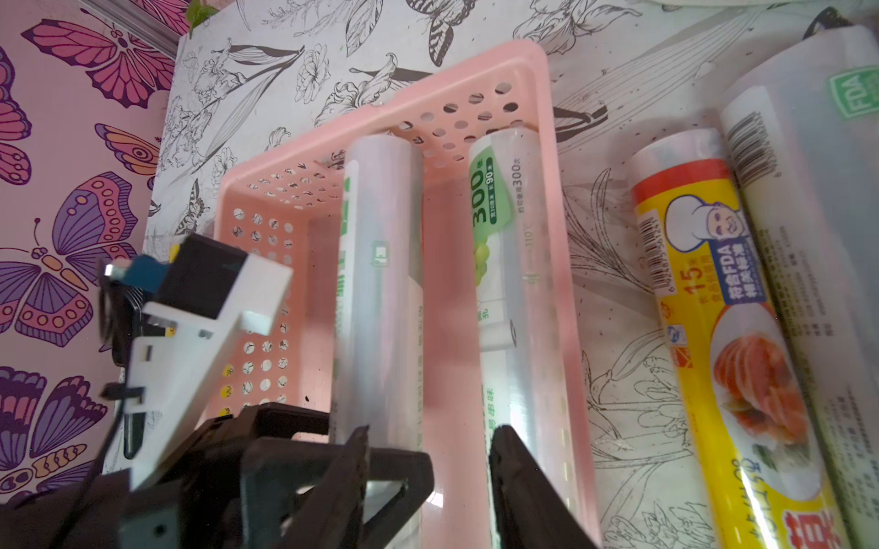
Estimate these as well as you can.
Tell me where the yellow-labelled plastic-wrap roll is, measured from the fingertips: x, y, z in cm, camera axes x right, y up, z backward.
(12.9, -3.2, -2.1)
